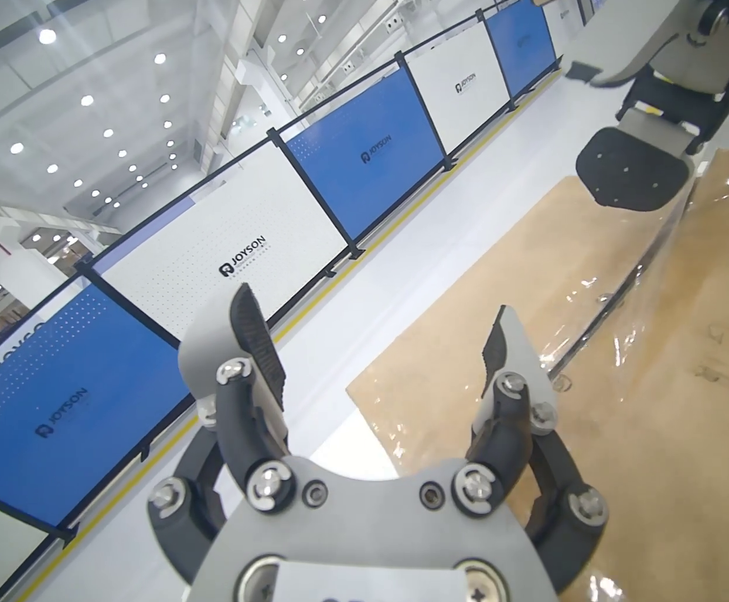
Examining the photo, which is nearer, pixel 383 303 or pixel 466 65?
pixel 383 303

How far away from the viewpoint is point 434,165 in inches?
106.00

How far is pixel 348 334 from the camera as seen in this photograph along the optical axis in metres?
1.67

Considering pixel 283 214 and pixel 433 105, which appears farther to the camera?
pixel 433 105

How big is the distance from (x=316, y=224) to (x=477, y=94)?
2.23 meters

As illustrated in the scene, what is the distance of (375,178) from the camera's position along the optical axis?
2.41 metres

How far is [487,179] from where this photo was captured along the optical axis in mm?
2150

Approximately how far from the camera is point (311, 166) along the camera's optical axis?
6.970 feet

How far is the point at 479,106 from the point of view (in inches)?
110.05

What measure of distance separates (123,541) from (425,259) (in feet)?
7.47

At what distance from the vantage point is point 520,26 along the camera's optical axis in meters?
2.83

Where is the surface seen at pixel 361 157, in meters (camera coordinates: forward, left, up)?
(2.311, 0.026, 1.199)

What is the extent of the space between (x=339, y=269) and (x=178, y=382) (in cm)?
147.0

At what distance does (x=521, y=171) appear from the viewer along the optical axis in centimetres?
193.3

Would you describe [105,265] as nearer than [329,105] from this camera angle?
Yes

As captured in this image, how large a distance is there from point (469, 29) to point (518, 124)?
1.06m

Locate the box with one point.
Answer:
(576, 398)

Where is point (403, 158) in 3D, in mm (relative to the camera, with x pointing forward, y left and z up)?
(2514, -356, 1298)
